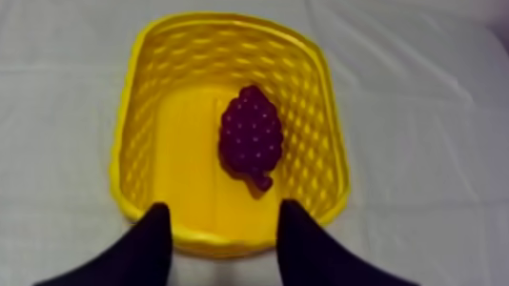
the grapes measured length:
4 in
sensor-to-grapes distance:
14 in
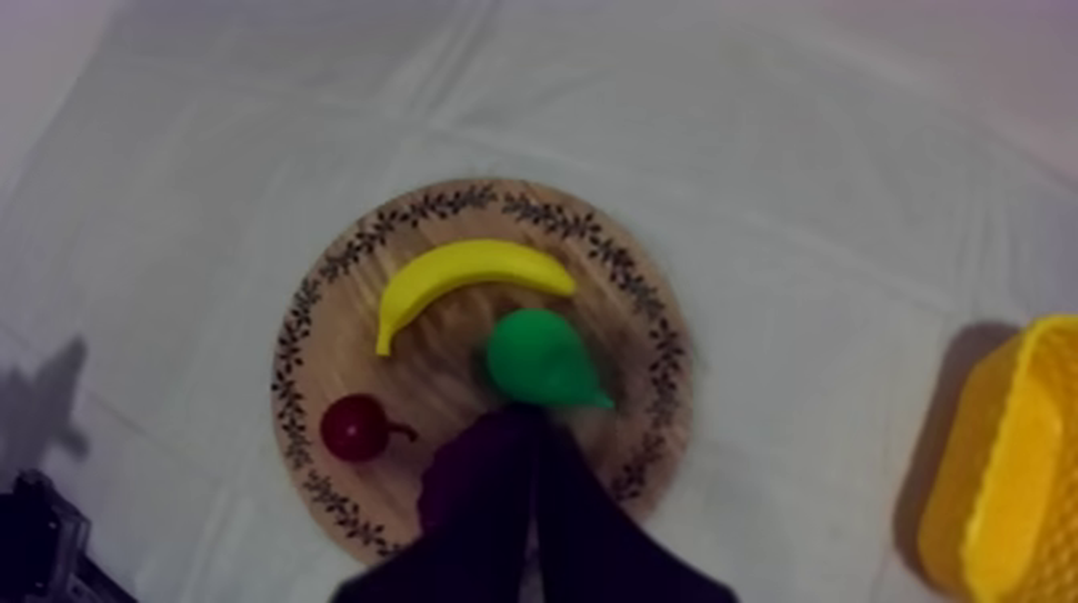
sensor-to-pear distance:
15 in
